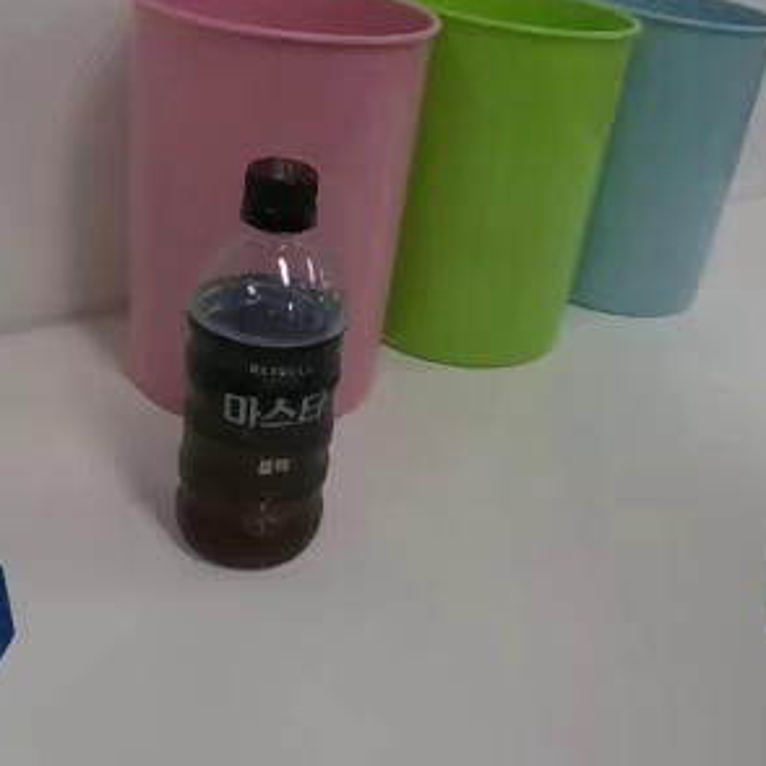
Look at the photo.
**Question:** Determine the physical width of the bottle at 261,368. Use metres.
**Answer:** 0.066 metres

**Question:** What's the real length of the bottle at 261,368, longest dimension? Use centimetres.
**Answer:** 18.7 centimetres

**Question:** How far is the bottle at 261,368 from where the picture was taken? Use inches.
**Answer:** 16.5 inches

